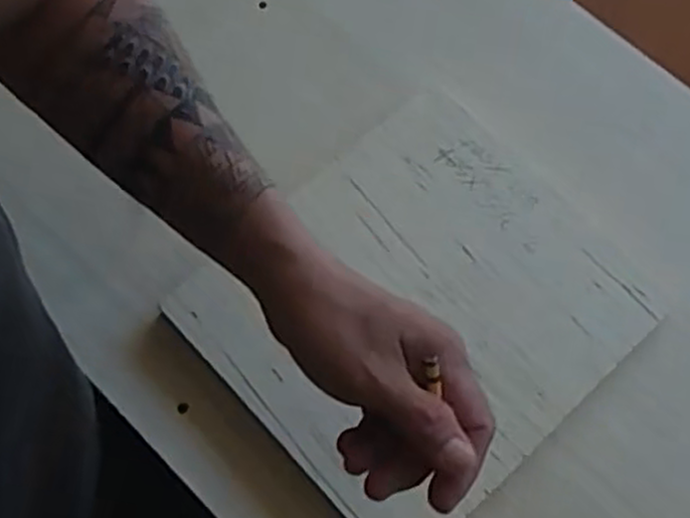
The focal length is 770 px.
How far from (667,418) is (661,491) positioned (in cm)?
5.2

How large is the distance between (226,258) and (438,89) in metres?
0.271

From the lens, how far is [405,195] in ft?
1.908

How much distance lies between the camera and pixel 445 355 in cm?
38.7

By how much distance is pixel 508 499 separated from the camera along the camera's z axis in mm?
518

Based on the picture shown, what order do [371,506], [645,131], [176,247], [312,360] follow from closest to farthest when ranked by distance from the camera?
[312,360] < [371,506] < [176,247] < [645,131]

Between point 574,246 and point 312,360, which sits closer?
point 312,360

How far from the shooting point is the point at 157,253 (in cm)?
54.9

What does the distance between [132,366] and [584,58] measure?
427mm

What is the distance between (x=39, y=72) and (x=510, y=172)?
0.342 metres

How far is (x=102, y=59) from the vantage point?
1.314 feet

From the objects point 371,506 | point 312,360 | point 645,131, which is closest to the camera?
point 312,360

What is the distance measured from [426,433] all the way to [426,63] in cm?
35.9

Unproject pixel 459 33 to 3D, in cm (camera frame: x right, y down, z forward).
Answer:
(9.4, -18.5, 64.9)

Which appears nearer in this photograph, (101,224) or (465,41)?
(101,224)

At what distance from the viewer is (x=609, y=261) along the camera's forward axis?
0.568 meters

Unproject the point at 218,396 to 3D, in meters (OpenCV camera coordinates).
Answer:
(-0.088, 0.095, 0.529)

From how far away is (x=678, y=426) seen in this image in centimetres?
54.4

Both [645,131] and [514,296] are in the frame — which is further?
[645,131]

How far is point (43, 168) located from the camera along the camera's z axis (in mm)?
568

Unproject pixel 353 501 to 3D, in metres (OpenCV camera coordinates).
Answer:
(0.005, 0.158, 0.496)

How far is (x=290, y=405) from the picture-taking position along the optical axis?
516 millimetres

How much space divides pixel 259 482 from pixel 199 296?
13.5 centimetres
